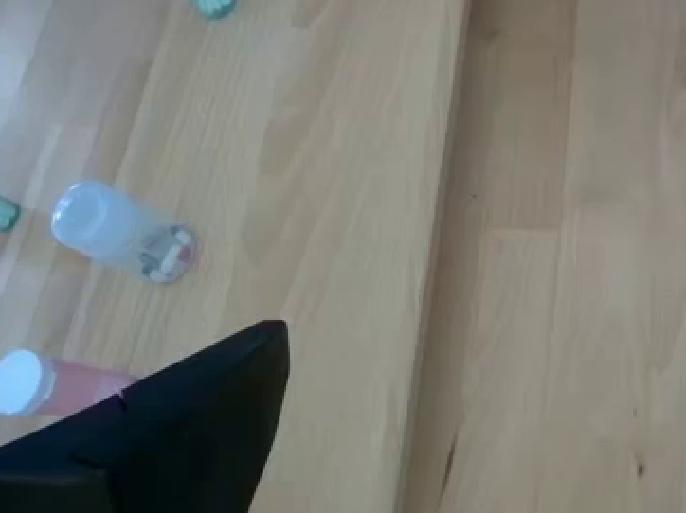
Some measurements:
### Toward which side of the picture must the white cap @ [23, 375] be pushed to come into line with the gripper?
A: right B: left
A

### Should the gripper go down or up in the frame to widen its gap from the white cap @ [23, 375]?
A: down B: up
B

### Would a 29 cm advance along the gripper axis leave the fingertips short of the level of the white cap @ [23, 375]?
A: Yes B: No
B

